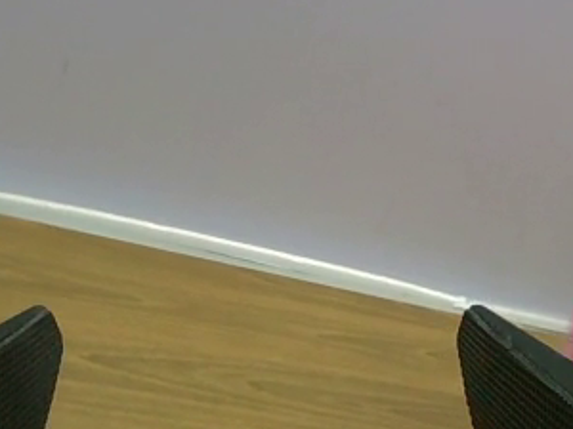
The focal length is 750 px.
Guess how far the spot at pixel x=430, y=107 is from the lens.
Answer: 634 mm
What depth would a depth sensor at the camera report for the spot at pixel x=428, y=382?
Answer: 614 mm
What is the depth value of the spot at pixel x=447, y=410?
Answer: 592 mm
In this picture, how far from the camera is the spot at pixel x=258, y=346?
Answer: 588 mm
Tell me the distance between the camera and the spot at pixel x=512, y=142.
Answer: 655 mm
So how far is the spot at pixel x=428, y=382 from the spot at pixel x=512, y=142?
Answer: 221 mm
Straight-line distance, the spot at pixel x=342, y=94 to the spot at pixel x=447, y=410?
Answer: 271 mm
